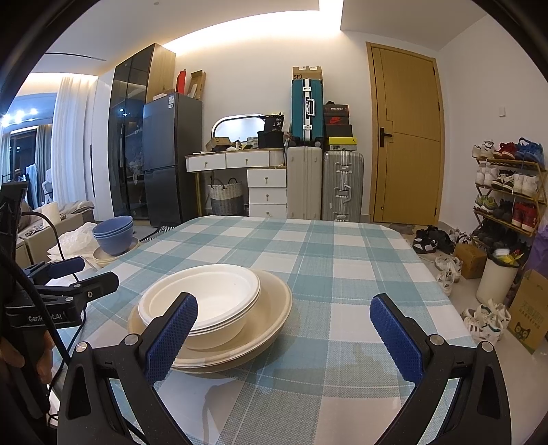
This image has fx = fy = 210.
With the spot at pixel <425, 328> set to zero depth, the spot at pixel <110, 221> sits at 0.38 meters.
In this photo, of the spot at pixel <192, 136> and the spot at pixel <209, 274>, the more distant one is the spot at pixel <192, 136>.
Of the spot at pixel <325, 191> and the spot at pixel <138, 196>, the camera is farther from the spot at pixel <138, 196>.
